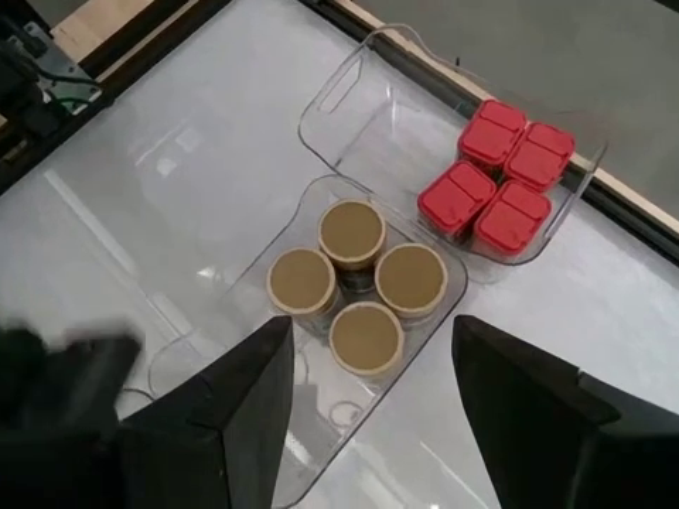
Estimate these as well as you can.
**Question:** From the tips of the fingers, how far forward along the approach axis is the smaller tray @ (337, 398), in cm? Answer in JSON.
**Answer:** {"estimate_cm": 28.5}

